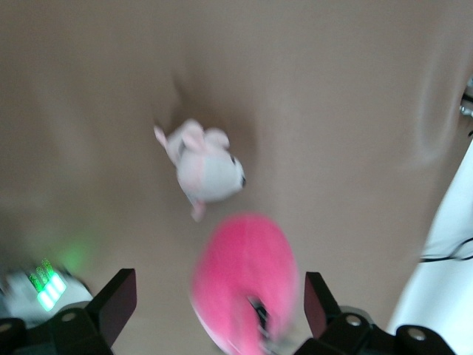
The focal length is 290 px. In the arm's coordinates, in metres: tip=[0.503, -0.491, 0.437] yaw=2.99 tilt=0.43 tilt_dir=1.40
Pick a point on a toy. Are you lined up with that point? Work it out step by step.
Toy: pixel (211, 175)
Where the gripper would land: (233, 103)
Error right in the image ≈ -0.041 m
Error up in the image ≈ -0.108 m
Image right, in the arm's axes = (cos(yaw), sin(yaw)) = (cos(2.99), sin(2.99)) = (-0.989, 0.151)
Image up, in the arm's axes = (-sin(yaw), cos(yaw)) = (-0.151, -0.989)
Move = error right × image right + error up × image up = -0.041 × (-0.989, 0.151) + (-0.108) × (-0.151, -0.989) = (0.057, 0.101) m
New position = tip + move = (0.503, -0.491) + (0.057, 0.101) = (0.560, -0.390) m
Length of the move = √(0.057² + 0.101²) = 0.116 m
Lined up (within 0.02 m)? 0.116 ≥ 0.02, so no
